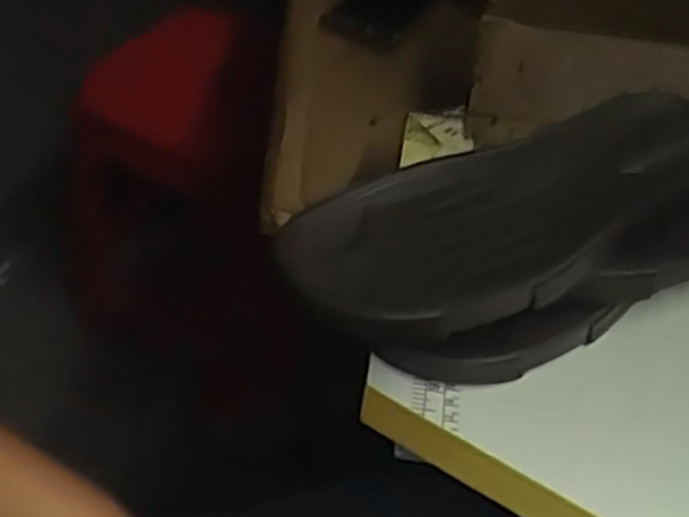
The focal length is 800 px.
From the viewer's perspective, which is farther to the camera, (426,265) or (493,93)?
(493,93)

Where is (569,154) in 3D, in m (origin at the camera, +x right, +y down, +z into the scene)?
(0.128, -0.059, 0.456)

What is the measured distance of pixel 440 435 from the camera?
0.427m

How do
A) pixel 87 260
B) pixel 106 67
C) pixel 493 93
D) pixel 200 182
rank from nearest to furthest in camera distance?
pixel 493 93 < pixel 200 182 < pixel 106 67 < pixel 87 260

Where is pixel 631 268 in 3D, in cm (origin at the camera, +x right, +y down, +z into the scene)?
(16.1, 0.6, 44.6)

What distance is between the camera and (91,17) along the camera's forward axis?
4.060 feet

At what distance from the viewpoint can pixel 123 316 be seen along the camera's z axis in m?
1.423

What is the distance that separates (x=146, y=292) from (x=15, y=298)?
0.846 feet

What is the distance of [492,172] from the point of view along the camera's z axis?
447 millimetres

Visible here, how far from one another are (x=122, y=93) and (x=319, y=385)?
574mm

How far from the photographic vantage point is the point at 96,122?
45.16 inches

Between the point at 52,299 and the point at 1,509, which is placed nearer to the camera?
the point at 1,509

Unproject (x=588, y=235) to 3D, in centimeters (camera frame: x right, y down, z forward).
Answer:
(13.1, -1.3, 42.6)

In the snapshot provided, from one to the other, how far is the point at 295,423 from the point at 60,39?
0.744 meters

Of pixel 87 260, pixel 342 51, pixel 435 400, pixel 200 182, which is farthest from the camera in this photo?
pixel 87 260

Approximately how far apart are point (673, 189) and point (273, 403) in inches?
41.70

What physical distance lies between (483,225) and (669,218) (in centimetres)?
12.0

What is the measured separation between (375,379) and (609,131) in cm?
20.1

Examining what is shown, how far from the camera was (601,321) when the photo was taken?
0.459m

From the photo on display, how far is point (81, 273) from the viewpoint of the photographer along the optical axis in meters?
1.405

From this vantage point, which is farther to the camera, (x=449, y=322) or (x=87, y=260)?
(x=87, y=260)

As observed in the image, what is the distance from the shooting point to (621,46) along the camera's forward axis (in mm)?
608

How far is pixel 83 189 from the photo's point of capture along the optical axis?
1301 mm
